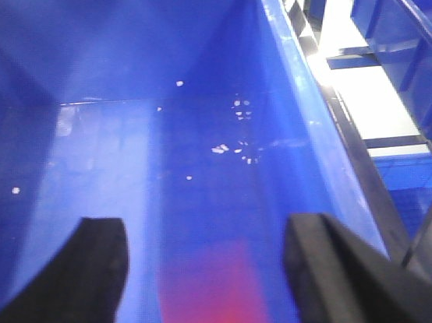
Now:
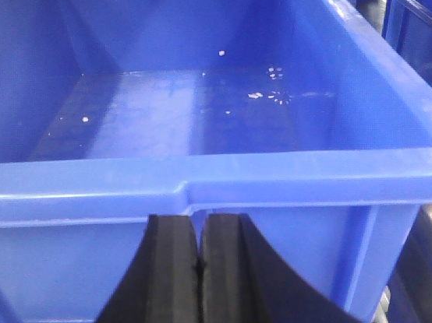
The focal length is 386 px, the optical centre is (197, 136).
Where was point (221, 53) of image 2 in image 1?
[179, 83]
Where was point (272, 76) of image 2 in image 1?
[239, 115]
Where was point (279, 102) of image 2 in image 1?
[247, 160]
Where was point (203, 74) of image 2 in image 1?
[159, 109]
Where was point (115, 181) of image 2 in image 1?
out of view
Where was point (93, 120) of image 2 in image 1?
[26, 191]
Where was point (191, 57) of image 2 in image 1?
[143, 87]
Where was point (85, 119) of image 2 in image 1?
[16, 190]
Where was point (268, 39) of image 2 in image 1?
[234, 69]
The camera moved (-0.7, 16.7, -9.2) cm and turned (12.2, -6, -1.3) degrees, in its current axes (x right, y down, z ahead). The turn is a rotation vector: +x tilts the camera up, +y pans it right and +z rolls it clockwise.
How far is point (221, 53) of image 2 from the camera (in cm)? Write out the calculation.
In image 1: (179, 83)
Lens distortion: small
Corrected for the turn = (179, 83) rotated by (-12.2, 6, 1.3) degrees = (220, 166)
Parallax in y = 166 - 53 = 113 px
Pixels from centre = 166 - 136 = 30 px
Depth = (focal length * move down - pixels from centre * move ahead) / parallax = (386 * 16.7 - 30 * (-9.2)) / 113 = (6446.2 - (-276)) / 113 = 6722.2 / 113 = 59.5 cm
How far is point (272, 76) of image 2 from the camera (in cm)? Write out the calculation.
In image 1: (239, 115)
Lens distortion: small
Corrected for the turn = (239, 115) rotated by (-12.2, 6, 1.3) degrees = (281, 200)
Parallax in y = 200 - 76 = 124 px
Pixels from centre = 200 - 136 = 64 px
Depth = (focal length * move down - pixels from centre * move ahead) / parallax = (386 * 16.7 - 64 * (-9.2)) / 124 = (6446.2 - (-588.8)) / 124 = 7035 / 124 = 56.7 cm
